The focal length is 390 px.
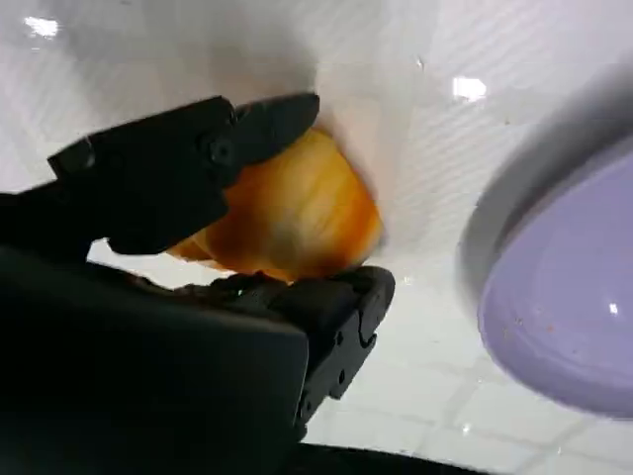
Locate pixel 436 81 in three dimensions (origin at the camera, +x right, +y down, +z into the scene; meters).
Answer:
(0.041, -0.055, 0.132)

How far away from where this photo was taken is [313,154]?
0.135 m

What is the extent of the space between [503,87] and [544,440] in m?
0.293

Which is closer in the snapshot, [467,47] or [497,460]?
[467,47]

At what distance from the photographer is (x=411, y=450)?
1.218 feet

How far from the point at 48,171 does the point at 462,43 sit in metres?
0.204

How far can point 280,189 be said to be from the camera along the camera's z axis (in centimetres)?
13.1

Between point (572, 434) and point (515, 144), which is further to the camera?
point (572, 434)

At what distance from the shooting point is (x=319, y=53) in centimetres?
13.3

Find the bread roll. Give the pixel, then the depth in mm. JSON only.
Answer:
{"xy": [292, 213], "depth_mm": 131}

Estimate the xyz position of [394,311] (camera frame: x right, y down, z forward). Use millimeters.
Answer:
(45, 40, 225)

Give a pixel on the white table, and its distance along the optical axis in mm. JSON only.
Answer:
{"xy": [415, 119], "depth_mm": 143}

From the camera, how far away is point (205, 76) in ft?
0.484

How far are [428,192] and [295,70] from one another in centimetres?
7.3

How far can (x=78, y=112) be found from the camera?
17.1 centimetres

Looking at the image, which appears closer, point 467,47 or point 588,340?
point 467,47

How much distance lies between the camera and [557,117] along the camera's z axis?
13.2cm

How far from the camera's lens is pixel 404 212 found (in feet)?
0.569

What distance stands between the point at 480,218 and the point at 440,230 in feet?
0.058
